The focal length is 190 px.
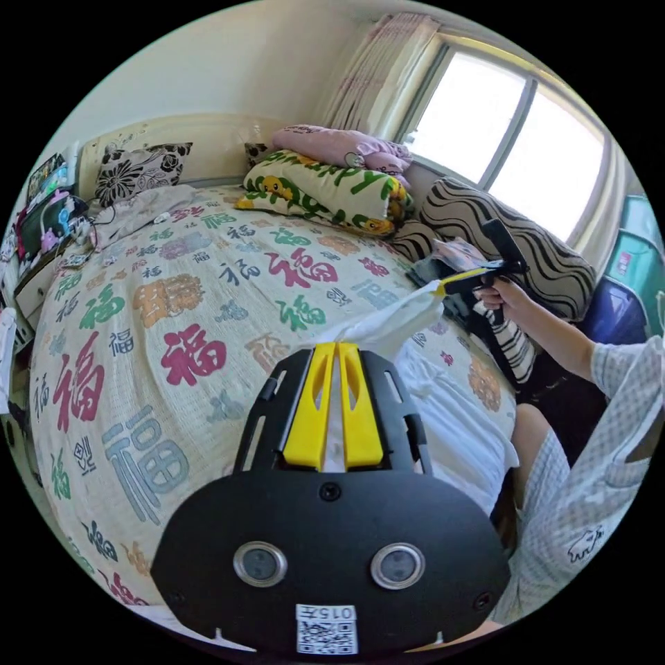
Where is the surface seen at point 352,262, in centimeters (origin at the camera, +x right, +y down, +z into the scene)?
(6.5, -28.9, 70.6)

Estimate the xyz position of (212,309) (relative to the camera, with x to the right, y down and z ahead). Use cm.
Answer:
(-27.5, -6.4, 38.0)

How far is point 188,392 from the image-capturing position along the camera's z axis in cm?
26.3

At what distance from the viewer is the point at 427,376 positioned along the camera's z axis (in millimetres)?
450

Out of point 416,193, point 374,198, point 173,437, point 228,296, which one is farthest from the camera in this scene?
point 416,193

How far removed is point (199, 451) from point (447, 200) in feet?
4.356

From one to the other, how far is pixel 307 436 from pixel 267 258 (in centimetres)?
60.2

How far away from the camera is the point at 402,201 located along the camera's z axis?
91.7cm

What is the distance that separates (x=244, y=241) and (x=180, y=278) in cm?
27.2

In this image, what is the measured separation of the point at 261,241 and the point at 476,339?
0.886 metres

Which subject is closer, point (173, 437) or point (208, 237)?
point (173, 437)

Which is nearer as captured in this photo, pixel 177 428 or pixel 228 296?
pixel 177 428

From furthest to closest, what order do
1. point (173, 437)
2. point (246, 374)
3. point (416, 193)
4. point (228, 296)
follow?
point (416, 193) > point (228, 296) > point (246, 374) > point (173, 437)

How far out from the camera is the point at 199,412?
0.253 m

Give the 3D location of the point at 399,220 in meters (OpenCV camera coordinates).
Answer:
(0.388, -0.721, 1.024)

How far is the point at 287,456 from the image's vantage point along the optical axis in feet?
0.197

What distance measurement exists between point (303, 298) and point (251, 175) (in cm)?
99.8

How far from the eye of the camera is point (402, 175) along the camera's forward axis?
0.925 m

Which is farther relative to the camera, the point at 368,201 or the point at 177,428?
the point at 368,201

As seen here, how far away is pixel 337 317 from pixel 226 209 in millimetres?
830

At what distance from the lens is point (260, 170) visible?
2.592ft

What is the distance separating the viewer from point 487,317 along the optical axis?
590 mm

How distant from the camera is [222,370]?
31.1cm
